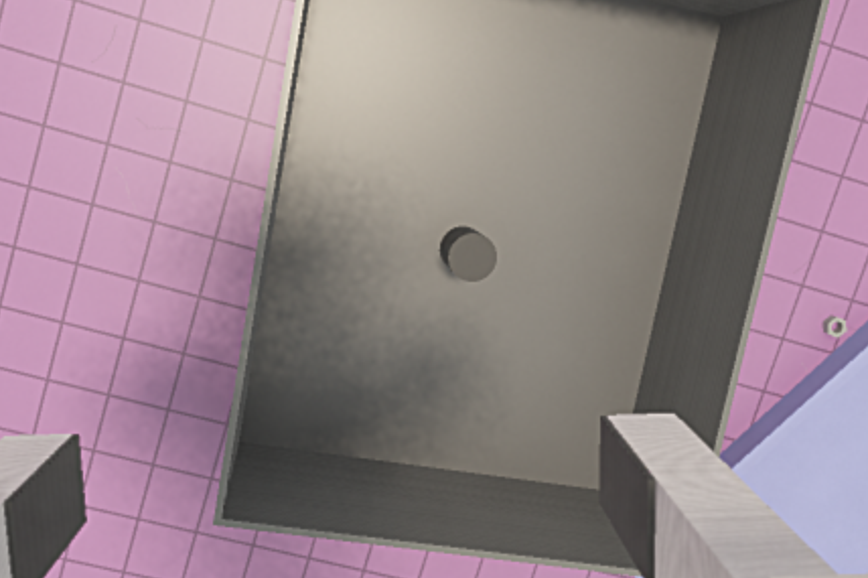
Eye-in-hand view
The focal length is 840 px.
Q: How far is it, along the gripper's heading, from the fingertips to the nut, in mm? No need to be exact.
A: 266 mm
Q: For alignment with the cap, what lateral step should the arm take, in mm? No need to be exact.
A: 46 mm right
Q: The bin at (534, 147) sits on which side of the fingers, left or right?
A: right
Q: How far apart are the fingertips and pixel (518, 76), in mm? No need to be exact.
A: 275 mm
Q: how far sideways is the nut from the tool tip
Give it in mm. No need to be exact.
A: 243 mm right
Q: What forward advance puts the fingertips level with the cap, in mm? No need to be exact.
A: 221 mm
